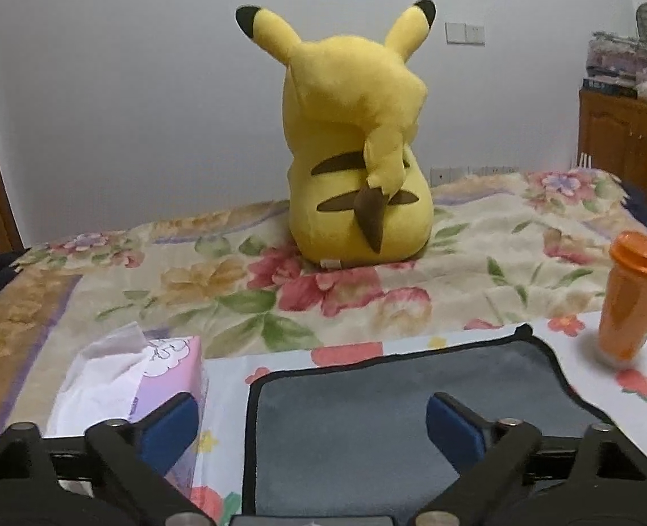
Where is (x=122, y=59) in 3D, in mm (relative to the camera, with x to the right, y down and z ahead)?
(-755, -794, 1348)

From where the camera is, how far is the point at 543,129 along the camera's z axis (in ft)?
5.425

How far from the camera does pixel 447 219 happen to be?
2.625ft

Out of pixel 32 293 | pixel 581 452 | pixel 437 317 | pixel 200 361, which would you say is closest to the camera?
pixel 581 452

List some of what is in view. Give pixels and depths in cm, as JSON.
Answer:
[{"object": "towel", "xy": [403, 414], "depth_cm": 34.1}, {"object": "floral bedspread", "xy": [425, 277], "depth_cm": 61.7}, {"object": "yellow plush toy", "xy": [357, 158], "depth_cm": 60.9}, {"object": "pink tissue box", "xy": [141, 391], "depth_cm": 31.0}]

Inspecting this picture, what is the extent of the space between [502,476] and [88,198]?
183.3 cm

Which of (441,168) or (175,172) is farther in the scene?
(441,168)

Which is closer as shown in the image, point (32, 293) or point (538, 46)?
point (32, 293)

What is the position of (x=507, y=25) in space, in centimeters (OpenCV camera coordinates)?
(76.3, -100.6, 144.5)

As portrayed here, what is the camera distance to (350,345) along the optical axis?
45.2 centimetres

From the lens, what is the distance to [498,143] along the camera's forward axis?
167.2 cm

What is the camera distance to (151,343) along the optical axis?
38.4cm

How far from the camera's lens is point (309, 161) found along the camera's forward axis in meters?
0.648

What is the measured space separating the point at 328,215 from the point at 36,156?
151.5cm

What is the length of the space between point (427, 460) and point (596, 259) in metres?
0.545

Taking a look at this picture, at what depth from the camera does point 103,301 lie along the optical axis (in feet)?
1.987

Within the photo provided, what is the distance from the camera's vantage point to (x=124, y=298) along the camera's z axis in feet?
2.038

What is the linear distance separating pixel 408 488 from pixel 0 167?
6.445 ft
